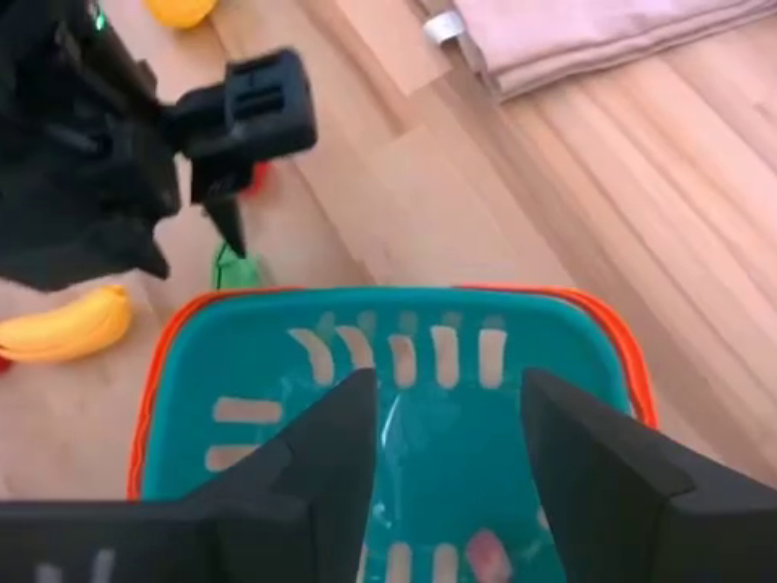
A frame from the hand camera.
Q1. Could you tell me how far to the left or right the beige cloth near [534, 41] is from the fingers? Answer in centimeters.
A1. About 7.5 cm to the right.

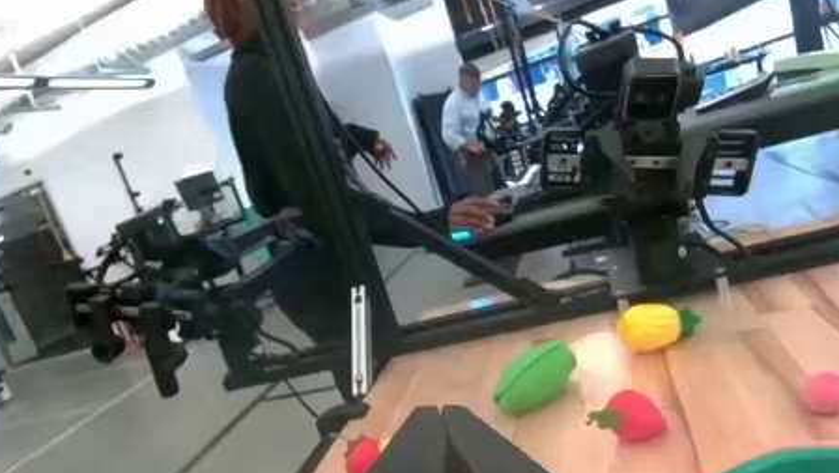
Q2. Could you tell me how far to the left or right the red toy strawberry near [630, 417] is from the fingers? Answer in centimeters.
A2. About 17.0 cm to the right.

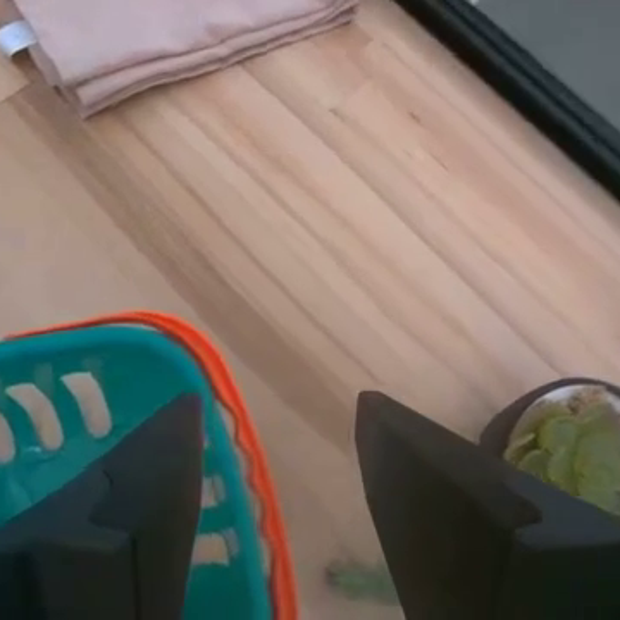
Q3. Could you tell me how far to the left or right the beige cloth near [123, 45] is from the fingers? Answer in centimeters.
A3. About 8.4 cm to the left.

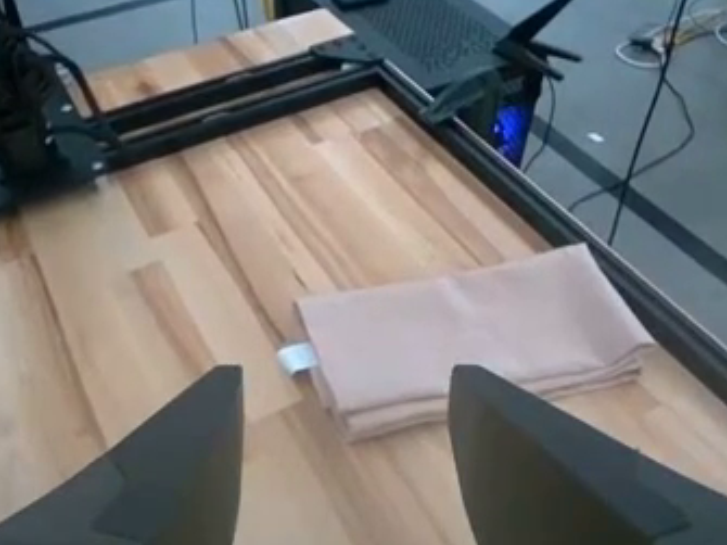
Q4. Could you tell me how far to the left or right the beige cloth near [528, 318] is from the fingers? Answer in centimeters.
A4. About 16.5 cm to the right.

